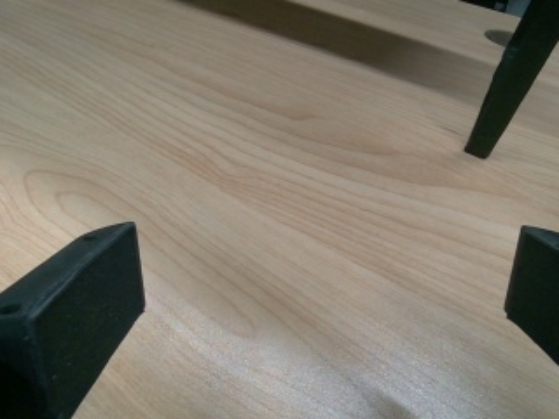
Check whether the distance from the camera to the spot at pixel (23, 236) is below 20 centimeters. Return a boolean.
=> true
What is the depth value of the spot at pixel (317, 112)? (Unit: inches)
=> 6.4 inches
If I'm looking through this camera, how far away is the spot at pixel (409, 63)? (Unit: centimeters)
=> 20.8 centimeters
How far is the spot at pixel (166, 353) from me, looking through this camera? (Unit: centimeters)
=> 8.5 centimeters
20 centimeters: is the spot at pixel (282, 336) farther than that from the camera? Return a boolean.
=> false
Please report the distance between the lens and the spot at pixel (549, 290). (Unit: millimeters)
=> 61 millimeters
